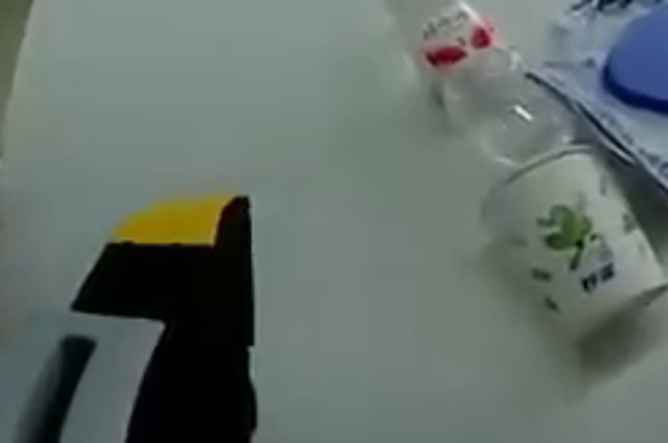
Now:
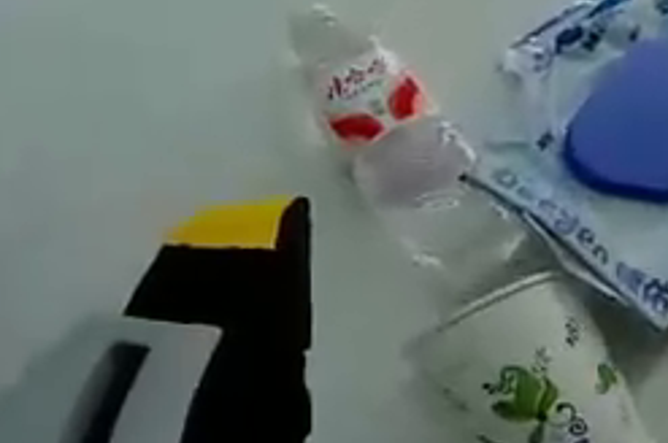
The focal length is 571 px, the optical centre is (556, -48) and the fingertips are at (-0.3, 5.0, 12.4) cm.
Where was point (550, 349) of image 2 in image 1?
[587, 194]
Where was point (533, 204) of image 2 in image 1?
[579, 100]
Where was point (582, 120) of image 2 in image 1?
[618, 54]
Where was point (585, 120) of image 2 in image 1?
[620, 54]
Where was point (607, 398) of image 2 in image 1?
[628, 237]
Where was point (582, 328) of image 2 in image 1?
[611, 183]
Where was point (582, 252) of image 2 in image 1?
[614, 135]
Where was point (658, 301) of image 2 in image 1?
out of view
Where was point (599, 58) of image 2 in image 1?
[631, 14]
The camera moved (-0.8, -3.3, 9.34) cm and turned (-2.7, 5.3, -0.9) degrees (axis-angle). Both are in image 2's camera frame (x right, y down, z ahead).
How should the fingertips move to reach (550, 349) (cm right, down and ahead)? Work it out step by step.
Same point in image 1: (587, 194)
Lens distortion: too large to triangulate
Estimated depth ≈ 15.8 cm
Right of the camera ≈ -0.2 cm
Down from the camera ≈ 13.4 cm
Offset = (right, down, depth) − fingertips = (-0.2, 13.4, 15.8) − (-0.3, 5.0, 12.4) = (0.1, 8.4, 3.4) cm
Is that point where the fingertips would close? no
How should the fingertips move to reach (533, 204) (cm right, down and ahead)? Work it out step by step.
Same point in image 1: (579, 100)
Lens distortion: too large to triangulate
Estimated depth ≈ 20.0 cm
Right of the camera ≈ -0.9 cm
Down from the camera ≈ 9.5 cm
Offset = (right, down, depth) − fingertips = (-0.9, 9.5, 20.0) − (-0.3, 5.0, 12.4) = (-0.6, 4.5, 7.6) cm
Is that point where the fingertips would close? no
